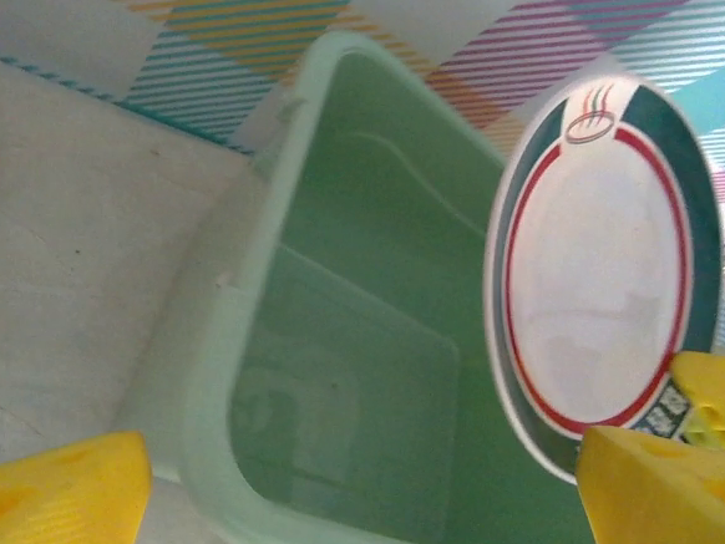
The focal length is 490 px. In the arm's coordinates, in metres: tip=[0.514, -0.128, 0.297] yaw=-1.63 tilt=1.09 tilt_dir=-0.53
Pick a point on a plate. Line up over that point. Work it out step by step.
Plate: at (604, 263)
Spot straight below the gripper: (194, 475)
Gap right in the image ≈ 0.166 m
Gap up in the image ≈ 0.099 m
Image right, in the arm's axes = (cos(yaw), sin(yaw)) = (cos(-1.63), sin(-1.63)) = (-0.059, -0.998)
Image up, in the arm's axes = (-sin(yaw), cos(yaw)) = (0.998, -0.059)
Move = gap right × image right + gap up × image up = 0.166 × (-0.059, -0.998) + 0.099 × (0.998, -0.059) = (0.089, -0.172) m
Target = tip + move = (0.514, -0.128) + (0.089, -0.172) = (0.603, -0.300) m
Distance to move = √(0.089² + (-0.172)²) = 0.194 m
Already lined up (within 0.02 m)? 0.194 ≥ 0.02, so no
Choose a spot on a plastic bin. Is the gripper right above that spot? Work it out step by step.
Plastic bin: at (313, 390)
Spot straight below the gripper: (194, 475)
Gap right in the image ≈ 0.170 m
Gap up in the image ≈ 0.080 m
Image right, in the arm's axes = (cos(yaw), sin(yaw)) = (cos(-1.63), sin(-1.63)) = (-0.059, -0.998)
Image up, in the arm's axes = (-sin(yaw), cos(yaw)) = (0.998, -0.059)
Move = gap right × image right + gap up × image up = 0.170 × (-0.059, -0.998) + 0.080 × (0.998, -0.059) = (0.070, -0.174) m
Target = tip + move = (0.514, -0.128) + (0.070, -0.174) = (0.584, -0.302) m
Distance to move = √(0.070² + (-0.174)²) = 0.188 m
Lined up (within 0.02 m)? 0.188 ≥ 0.02, so no
